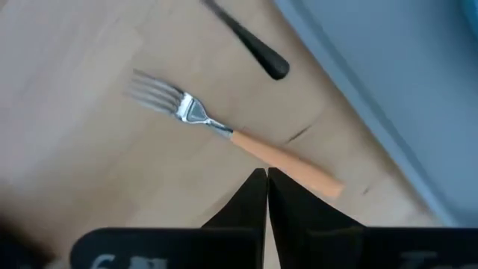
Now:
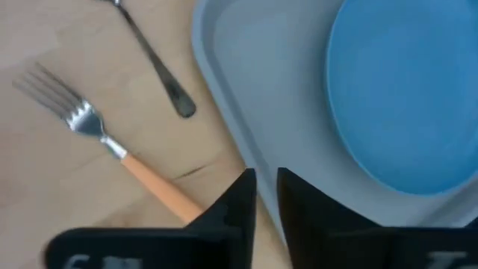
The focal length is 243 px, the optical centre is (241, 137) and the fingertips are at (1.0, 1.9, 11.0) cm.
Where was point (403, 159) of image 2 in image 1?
out of view
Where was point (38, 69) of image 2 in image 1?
[139, 74]
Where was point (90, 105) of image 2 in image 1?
[190, 95]
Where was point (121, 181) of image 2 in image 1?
[234, 157]
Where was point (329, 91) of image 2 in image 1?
out of view
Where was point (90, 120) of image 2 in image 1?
[193, 107]
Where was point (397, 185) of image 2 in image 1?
out of view
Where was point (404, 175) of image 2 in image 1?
out of view
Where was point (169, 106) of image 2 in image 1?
[261, 72]
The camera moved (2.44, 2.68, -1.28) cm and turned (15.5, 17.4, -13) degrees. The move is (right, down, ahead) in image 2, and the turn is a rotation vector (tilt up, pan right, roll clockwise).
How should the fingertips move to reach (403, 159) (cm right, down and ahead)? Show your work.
Same point in image 1: out of view, so can't triangulate
Depth: about 28.3 cm
Right of the camera: about 19.2 cm
Down from the camera: about 2.6 cm
From the fingertips = (right, down, depth) - fingertips = (19.2, 2.6, 28.3) - (1.0, 1.9, 11.0) = (18.2, 0.7, 17.3) cm
Would closing now pinch that exact spot? no
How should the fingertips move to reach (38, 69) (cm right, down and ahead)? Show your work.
Same point in image 1: (139, 74)
Lens distortion: small
Corrected for the turn = (139, 74) rotated by (-15.5, -17.4, 13) degrees = (58, 103)
Disparity in y = 103 - 69 = 34 px
Pixels from centre = 103 - 137 = -34 px
Depth = (focal length * move down - pixels from centre * move ahead) / disparity = (243 * 2.68 - (-34) * (-1.28)) / 34 = (651.24 - 43.52) / 34 = 607.72 / 34 = 17.9 cm
Right of the camera: about -15.2 cm
Down from the camera: about -5.1 cm
From the fingertips = (right, down, depth) - fingertips = (-15.2, -5.1, 17.9) - (1.0, 1.9, 11.0) = (-16.2, -7.0, 6.9) cm
Would closing now pinch that exact spot? no
